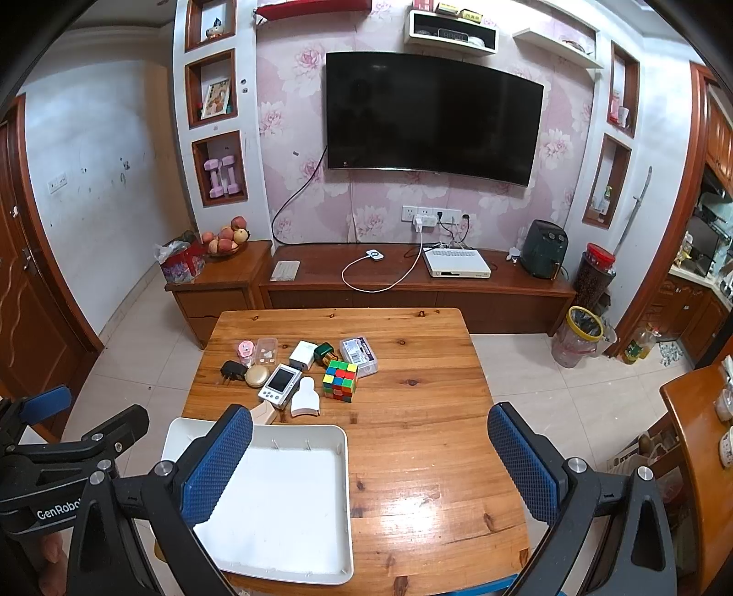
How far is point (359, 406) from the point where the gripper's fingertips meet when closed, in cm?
40.5

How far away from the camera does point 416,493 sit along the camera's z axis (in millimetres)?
396

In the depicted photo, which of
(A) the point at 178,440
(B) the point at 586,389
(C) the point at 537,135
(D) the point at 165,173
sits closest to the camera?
(A) the point at 178,440

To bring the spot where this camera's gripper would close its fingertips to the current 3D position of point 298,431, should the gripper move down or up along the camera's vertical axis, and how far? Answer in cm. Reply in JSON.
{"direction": "down", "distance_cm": 13.0}

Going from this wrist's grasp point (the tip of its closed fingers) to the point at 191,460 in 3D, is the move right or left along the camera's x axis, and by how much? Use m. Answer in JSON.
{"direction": "left", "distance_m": 0.060}

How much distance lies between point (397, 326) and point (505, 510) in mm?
467

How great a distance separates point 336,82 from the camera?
35.37 inches

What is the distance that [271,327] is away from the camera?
0.66m

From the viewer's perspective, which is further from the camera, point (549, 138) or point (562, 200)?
point (562, 200)

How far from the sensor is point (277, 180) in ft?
4.19

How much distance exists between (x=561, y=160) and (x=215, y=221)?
6.441 feet

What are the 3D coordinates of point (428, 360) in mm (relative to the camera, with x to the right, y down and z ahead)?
(124, 79, 601)

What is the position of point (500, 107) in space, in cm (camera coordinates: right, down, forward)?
(61.7, -103.0, 94.2)

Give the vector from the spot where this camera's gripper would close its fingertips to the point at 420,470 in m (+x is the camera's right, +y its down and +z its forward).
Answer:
(0.082, 0.208, 0.297)

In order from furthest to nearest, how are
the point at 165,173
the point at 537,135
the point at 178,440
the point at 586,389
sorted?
1. the point at 165,173
2. the point at 586,389
3. the point at 537,135
4. the point at 178,440

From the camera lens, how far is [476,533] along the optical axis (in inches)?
13.14

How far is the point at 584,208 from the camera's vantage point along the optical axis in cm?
123.6

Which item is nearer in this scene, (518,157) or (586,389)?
(518,157)

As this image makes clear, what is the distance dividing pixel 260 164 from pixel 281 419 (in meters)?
1.19

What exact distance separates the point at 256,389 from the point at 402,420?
297 mm

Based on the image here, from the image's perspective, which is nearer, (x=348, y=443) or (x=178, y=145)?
(x=348, y=443)

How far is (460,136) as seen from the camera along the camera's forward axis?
1.08m

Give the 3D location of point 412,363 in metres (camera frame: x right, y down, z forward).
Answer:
(0.088, 0.083, 0.596)

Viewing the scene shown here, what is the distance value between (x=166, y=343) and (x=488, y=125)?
2.17 metres

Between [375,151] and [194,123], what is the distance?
3.059 ft

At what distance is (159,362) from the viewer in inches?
52.16

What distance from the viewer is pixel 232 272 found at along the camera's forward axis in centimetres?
115.5
